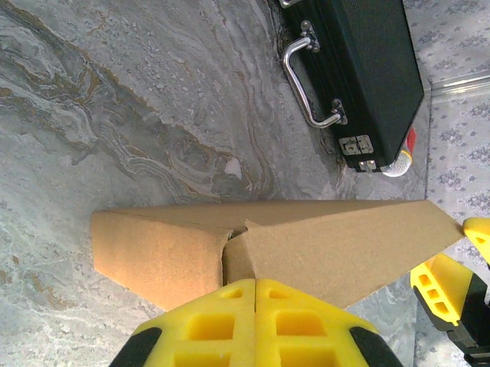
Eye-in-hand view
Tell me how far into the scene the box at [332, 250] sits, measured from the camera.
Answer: 13.2 cm.
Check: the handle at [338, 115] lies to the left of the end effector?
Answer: No.
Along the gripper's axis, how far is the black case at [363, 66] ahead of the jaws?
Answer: 29.1 cm.
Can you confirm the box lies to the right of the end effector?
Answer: Yes.
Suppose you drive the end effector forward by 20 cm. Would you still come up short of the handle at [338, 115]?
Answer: Yes.
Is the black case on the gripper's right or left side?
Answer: Right.
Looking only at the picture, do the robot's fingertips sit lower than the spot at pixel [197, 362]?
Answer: No.
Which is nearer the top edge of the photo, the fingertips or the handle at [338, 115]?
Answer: The handle at [338, 115].
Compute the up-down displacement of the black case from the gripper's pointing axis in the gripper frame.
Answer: Up 4.6 cm.
